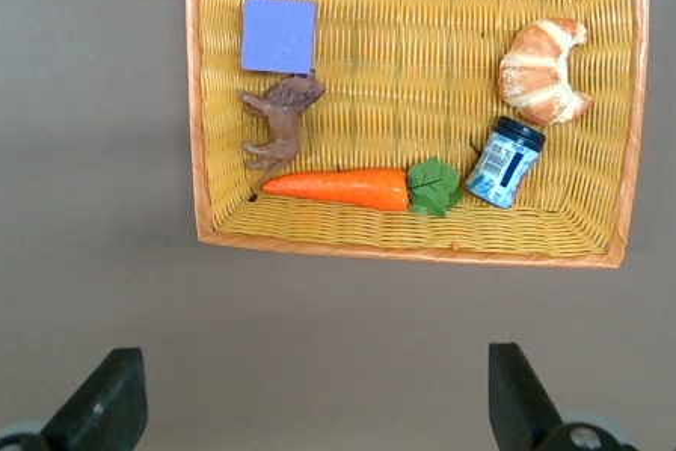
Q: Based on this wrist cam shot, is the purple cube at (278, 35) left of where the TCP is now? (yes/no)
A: Yes
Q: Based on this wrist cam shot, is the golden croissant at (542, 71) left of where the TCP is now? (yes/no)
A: No
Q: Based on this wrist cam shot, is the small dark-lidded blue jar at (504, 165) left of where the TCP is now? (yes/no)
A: No
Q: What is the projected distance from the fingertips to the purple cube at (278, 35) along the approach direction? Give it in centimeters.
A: About 34.7 centimeters.
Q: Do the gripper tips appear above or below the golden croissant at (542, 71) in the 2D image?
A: The gripper tips appear below the golden croissant at (542, 71) in the 2D image.
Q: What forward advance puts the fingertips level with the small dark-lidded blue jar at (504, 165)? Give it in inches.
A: Close to 14.4 inches.
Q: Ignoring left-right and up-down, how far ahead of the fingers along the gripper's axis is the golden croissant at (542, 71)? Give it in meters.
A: 0.360 meters.
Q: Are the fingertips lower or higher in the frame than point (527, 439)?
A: In the frame, the fingertips appear higher than point (527, 439).
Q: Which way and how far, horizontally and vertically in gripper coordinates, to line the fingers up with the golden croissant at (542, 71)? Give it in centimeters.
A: It's 17.7 centimeters to the right and 8.0 centimeters up in the gripper's frame.
